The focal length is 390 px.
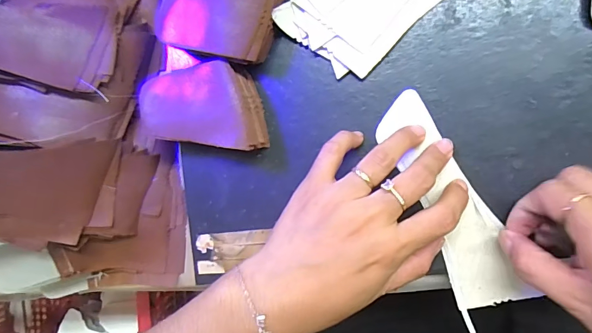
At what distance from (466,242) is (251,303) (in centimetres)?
14.7

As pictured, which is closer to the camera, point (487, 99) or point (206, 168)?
point (487, 99)

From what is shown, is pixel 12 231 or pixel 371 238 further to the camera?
pixel 12 231

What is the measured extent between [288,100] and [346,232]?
111mm

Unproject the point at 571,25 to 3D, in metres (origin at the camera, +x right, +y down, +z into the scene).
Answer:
(0.177, -0.090, 0.245)

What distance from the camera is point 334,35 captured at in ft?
0.879

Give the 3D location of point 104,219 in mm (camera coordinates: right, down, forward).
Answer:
(-146, 41, 302)

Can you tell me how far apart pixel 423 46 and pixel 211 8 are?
0.147 meters

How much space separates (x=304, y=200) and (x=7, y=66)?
0.215 meters

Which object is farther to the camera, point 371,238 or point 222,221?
point 222,221

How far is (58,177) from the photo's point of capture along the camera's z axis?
0.930 feet

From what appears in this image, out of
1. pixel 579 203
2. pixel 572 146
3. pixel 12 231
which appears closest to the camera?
pixel 579 203

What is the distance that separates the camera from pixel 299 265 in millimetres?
222

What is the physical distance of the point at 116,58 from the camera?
291 mm

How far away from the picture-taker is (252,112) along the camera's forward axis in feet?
0.916

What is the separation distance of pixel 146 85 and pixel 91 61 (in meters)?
0.042

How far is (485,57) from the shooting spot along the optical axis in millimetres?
256

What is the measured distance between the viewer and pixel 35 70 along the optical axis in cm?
26.7

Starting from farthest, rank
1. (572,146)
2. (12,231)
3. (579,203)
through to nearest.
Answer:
1. (12,231)
2. (572,146)
3. (579,203)

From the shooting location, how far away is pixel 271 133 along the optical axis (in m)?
0.287

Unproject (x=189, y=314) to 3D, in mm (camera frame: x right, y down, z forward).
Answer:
(-62, 87, 232)

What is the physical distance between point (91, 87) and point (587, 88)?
331 mm

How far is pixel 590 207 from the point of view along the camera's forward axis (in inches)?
7.62
